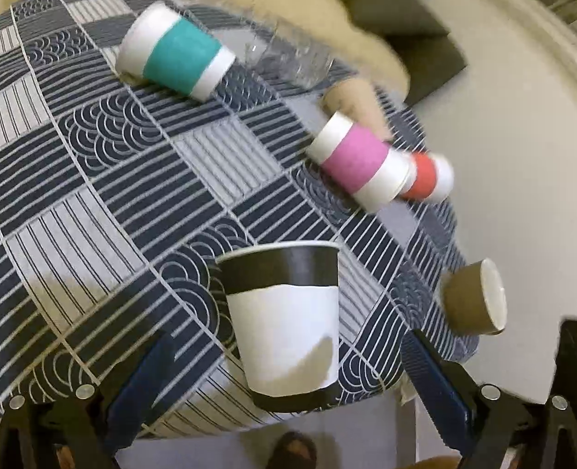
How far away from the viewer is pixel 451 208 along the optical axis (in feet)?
1.51

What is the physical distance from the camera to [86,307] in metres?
0.13

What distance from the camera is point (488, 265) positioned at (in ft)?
1.03

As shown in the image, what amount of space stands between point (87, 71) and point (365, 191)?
293mm

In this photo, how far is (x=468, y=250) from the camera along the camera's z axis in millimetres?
688

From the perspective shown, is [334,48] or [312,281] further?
[334,48]

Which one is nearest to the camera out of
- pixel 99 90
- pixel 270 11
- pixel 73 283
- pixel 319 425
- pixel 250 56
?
pixel 73 283

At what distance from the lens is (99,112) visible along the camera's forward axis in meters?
0.18

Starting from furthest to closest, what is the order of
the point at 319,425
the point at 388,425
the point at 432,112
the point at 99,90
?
the point at 432,112, the point at 388,425, the point at 319,425, the point at 99,90

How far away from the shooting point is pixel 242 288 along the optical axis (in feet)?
0.48

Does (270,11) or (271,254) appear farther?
(270,11)

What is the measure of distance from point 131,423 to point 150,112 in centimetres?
22.5

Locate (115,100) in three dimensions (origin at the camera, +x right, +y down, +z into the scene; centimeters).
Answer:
(-14.6, -11.7, 19.0)

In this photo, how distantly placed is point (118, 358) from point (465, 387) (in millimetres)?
169

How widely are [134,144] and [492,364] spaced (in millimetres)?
849

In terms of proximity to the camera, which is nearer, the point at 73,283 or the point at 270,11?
the point at 73,283

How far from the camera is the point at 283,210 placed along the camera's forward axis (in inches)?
9.53

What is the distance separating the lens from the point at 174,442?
0.43 m

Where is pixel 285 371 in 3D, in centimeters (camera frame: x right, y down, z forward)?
(-0.2, 7.2, 13.8)

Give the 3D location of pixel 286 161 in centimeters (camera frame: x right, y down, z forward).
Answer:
(-0.2, -7.0, 26.7)

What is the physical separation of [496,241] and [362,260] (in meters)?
0.59

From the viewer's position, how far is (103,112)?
181 mm

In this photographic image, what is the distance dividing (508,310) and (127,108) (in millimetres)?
834
